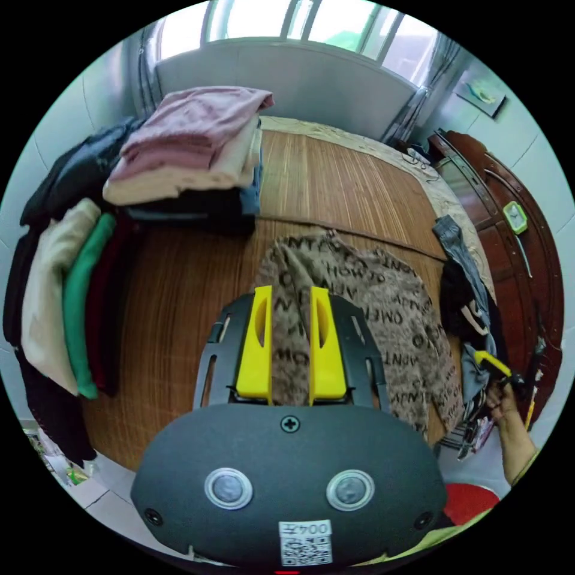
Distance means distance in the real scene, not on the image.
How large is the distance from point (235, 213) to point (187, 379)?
1.211 ft

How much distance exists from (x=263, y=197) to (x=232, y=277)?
27.6cm

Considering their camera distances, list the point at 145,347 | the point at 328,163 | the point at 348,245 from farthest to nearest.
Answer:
the point at 328,163, the point at 348,245, the point at 145,347

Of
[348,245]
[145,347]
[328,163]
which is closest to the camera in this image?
[145,347]

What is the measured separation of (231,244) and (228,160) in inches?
8.57

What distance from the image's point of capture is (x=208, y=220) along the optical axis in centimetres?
34.3

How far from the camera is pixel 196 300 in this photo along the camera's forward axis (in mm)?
351

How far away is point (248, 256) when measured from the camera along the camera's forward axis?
1.335ft

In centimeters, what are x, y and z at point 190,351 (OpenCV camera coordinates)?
(-20.8, 13.4, 31.4)

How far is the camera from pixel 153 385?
0.269 m

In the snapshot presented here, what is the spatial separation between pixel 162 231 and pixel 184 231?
2.97 inches

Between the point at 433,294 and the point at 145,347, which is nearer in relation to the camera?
the point at 145,347

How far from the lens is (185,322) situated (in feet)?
1.084

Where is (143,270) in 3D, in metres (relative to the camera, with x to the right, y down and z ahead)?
(-0.375, -0.046, 0.344)

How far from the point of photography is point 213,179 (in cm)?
23.0

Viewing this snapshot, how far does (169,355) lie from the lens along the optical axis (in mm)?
301

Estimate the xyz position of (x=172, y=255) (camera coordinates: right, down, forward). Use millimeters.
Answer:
(-295, -83, 372)

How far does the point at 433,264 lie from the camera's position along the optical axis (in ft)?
1.731

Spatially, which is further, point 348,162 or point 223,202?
point 348,162

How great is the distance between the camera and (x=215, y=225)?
36.9 cm

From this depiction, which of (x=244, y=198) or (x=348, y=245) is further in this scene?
(x=348, y=245)

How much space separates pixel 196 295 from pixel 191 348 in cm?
11.8

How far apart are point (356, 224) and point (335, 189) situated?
173 millimetres
